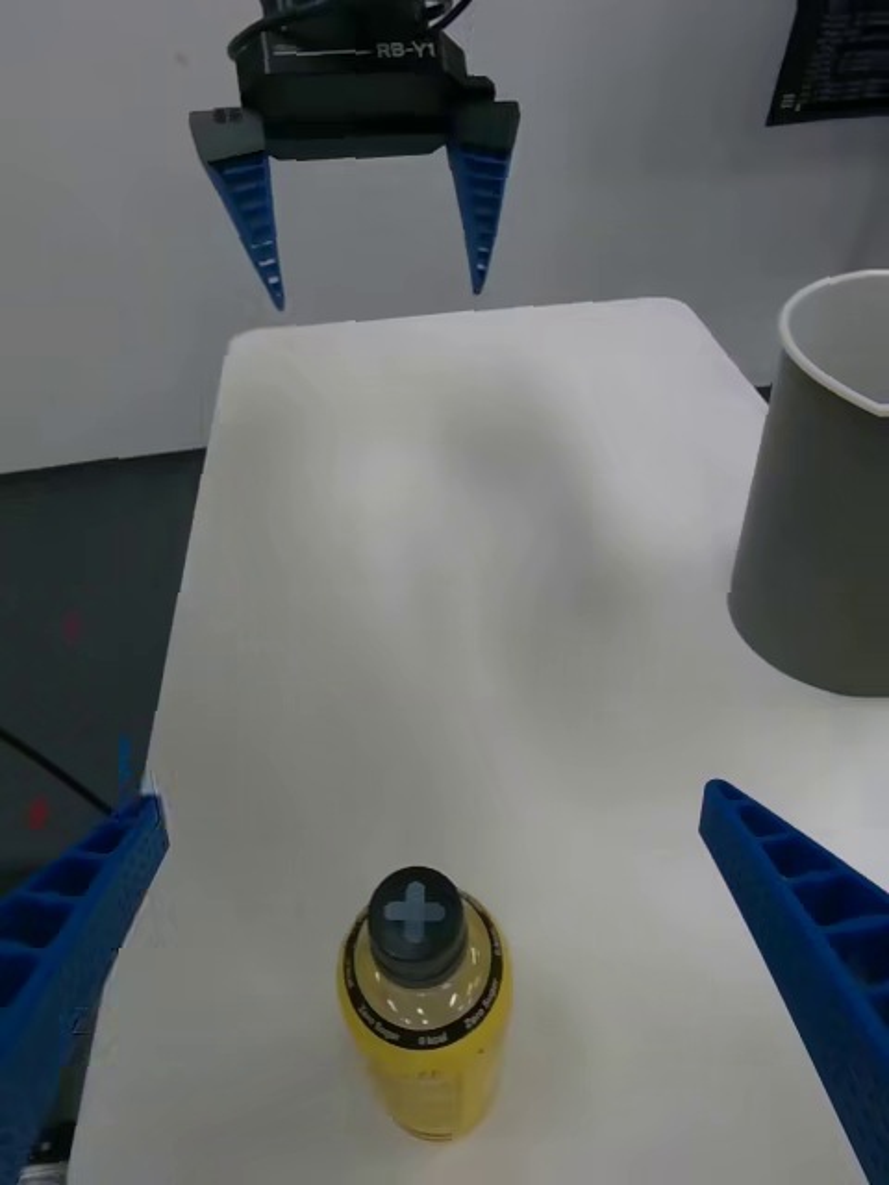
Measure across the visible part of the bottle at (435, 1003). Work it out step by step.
Real size ~ 5.7 cm
Edges: (341, 1003), (510, 1003)
Size in pixels = 510 - 341 = 169 px
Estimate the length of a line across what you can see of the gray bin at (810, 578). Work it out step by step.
Real size ~ 26.9 cm
Edges: (809, 287), (809, 682)
Size in pixels = 682 - 287 = 395 px
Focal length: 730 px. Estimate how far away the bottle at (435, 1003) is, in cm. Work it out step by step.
Depth = focal length * real size / size in pixels = 730 * 5.7 / 169 = 24.6 cm
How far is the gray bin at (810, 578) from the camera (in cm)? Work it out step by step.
Depth = focal length * real size / size in pixels = 730 * 26.9 / 395 = 49.7 cm
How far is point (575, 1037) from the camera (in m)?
0.375
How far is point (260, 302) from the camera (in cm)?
177.2
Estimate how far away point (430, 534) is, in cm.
66.0
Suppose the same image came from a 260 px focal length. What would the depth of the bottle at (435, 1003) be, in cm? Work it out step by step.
Depth = focal length * real size / size in pixels = 260 * 5.7 / 169 = 8.8 cm
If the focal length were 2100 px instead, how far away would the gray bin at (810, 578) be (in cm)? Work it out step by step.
Depth = focal length * real size / size in pixels = 2100 * 26.9 / 395 = 143.0 cm
